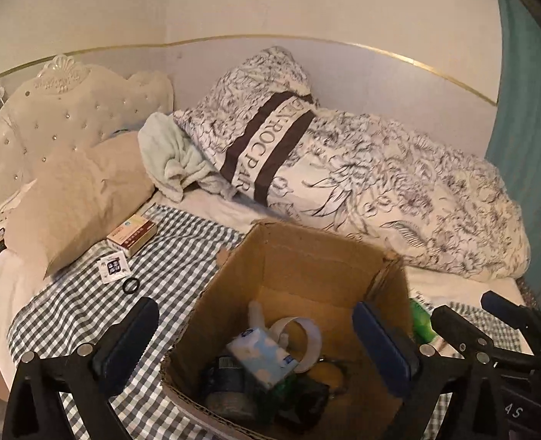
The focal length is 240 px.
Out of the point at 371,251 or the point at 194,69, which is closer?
the point at 371,251

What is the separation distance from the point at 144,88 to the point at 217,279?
147.7 centimetres

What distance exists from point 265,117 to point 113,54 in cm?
122.9

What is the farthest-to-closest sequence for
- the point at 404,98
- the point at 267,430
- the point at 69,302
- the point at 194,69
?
the point at 194,69 → the point at 404,98 → the point at 69,302 → the point at 267,430

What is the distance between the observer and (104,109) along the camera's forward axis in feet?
3.099

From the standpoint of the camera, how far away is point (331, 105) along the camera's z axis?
3.585 ft

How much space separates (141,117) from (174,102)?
34.0cm

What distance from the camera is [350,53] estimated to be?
908mm

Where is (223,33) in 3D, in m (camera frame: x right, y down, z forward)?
(-0.255, -1.131, 1.072)

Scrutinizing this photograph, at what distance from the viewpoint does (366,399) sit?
0.742 feet

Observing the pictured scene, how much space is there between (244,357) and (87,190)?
0.528 m

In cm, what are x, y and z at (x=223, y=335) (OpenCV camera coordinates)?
(-6.0, 15.1, 28.0)

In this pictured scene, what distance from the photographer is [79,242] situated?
14.36 inches

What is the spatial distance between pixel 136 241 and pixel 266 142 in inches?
14.14

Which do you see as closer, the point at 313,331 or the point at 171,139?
the point at 313,331

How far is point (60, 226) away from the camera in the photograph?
34.1 cm

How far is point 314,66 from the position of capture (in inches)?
39.95

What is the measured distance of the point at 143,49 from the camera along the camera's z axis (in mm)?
1086

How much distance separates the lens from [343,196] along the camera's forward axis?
1.616ft

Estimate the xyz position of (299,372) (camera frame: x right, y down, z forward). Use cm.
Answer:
(4.4, 21.4, 28.2)

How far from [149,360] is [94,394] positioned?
308mm

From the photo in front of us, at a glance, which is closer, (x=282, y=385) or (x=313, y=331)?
(x=282, y=385)

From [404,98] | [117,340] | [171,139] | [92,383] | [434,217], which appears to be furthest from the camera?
[404,98]
